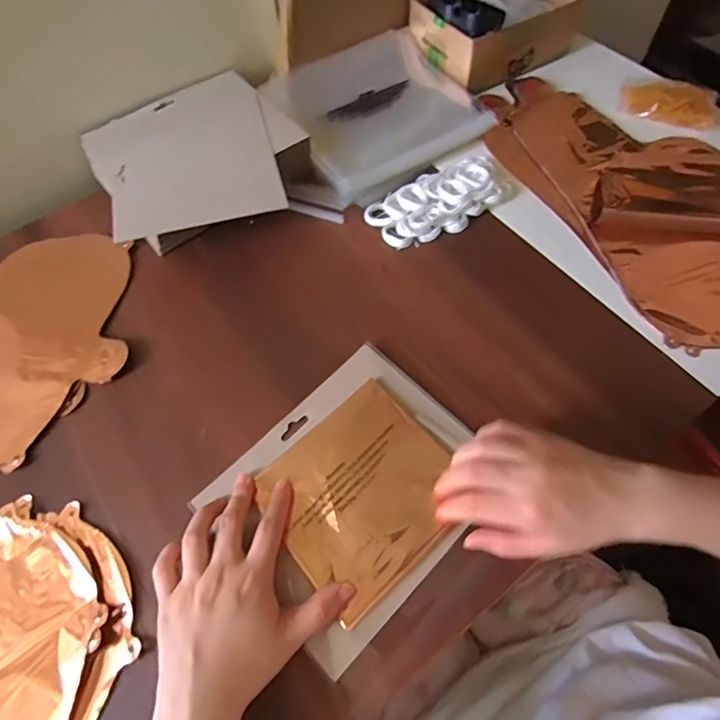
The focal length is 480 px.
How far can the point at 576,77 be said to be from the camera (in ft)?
1.967

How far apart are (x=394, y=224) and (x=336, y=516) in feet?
0.980

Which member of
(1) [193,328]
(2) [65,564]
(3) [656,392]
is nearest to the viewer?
(2) [65,564]

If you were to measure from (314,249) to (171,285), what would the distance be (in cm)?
14.6

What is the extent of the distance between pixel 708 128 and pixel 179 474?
67.8 cm

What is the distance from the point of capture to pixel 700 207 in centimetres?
49.9

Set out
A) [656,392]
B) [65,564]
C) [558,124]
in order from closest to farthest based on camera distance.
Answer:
[65,564] → [656,392] → [558,124]

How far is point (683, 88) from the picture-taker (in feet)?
1.819

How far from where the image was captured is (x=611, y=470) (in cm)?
31.3

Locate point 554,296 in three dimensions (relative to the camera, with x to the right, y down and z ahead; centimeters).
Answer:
(18.4, -6.0, 45.3)

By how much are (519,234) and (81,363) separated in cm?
44.3

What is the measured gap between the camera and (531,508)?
30.0 cm

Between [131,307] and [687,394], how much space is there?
19.94 inches

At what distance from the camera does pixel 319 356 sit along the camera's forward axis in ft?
1.428

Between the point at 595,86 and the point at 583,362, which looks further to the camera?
the point at 595,86

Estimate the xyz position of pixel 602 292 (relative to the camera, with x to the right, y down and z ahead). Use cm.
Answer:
(23.2, -6.5, 45.7)

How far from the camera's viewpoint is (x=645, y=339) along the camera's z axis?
432mm

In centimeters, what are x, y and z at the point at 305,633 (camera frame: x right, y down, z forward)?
(-3.5, 17.6, 31.2)

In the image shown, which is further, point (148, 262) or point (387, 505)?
point (148, 262)

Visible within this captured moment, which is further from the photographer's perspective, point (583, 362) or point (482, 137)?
point (482, 137)

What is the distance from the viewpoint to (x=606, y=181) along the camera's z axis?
1.697ft

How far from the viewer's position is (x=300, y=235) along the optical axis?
49.8 centimetres

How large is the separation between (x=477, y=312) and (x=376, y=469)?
17.7 cm
